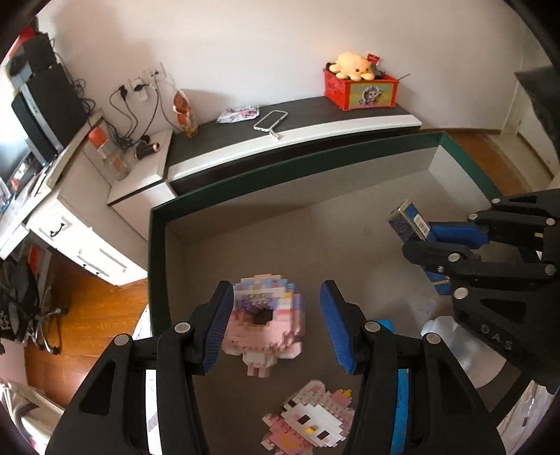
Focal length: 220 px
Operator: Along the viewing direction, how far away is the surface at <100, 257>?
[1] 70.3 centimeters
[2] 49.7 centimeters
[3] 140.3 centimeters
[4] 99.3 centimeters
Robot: [1]
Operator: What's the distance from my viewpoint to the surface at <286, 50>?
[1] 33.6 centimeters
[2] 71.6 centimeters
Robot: [2]
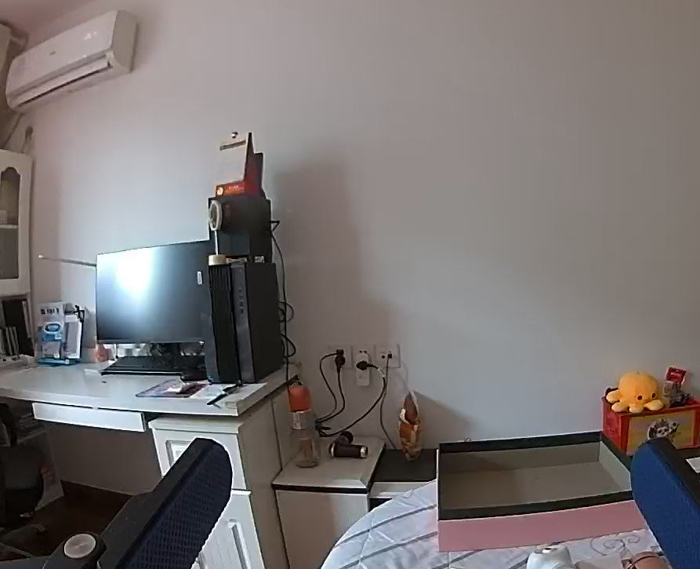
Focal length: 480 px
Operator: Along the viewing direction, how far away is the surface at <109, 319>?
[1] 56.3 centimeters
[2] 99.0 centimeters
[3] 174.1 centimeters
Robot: [3]
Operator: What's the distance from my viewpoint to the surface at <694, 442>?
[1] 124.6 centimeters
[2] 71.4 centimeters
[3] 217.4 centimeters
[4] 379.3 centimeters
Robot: [1]
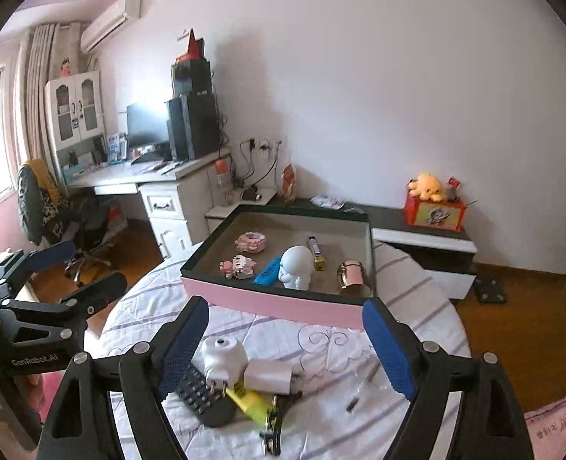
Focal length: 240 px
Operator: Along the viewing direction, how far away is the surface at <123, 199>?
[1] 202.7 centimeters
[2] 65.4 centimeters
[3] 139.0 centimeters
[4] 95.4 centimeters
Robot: [1]
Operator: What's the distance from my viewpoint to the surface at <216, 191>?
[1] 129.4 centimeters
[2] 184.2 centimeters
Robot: [1]
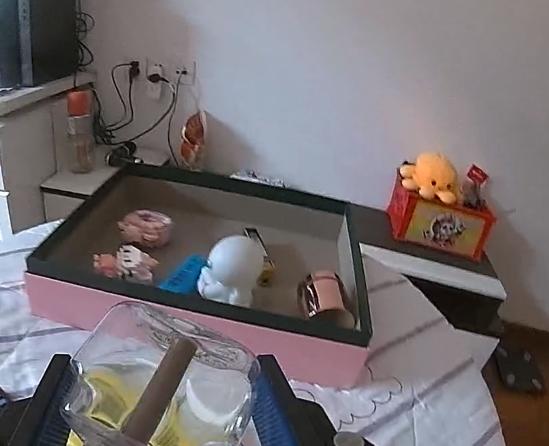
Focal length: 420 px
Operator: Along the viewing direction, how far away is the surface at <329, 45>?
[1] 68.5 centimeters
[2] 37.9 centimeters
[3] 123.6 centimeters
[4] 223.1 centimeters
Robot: [3]
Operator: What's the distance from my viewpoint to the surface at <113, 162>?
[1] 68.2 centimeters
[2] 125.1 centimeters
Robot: [2]
